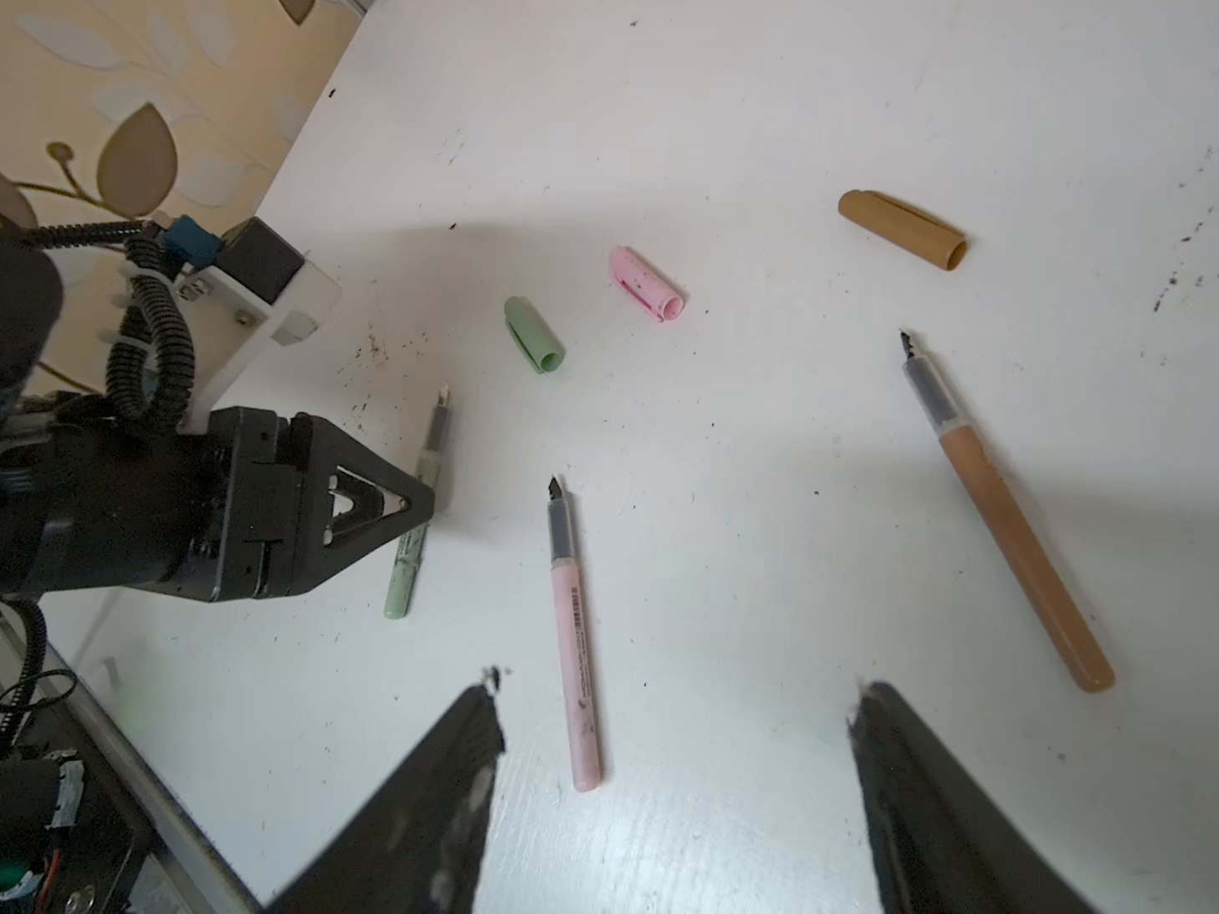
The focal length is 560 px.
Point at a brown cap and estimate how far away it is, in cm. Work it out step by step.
Location: (900, 223)
Endpoints: (844, 194), (962, 255)
Apparent size = sqrt((962 - 844)^2 + (255 - 194)^2) = 133 px
Physical size ≈ 5.7 cm
Depth = focal length * physical size / apparent size = 560 * 5.7 / 133 = 24.0 cm
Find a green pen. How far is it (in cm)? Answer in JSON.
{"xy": [430, 461], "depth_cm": 31.9}
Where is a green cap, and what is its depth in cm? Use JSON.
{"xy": [536, 342], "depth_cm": 31.2}
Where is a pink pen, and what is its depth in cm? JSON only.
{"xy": [564, 566], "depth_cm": 24.6}
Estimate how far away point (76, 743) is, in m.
0.370
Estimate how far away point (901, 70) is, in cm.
27.9
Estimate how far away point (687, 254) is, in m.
0.298
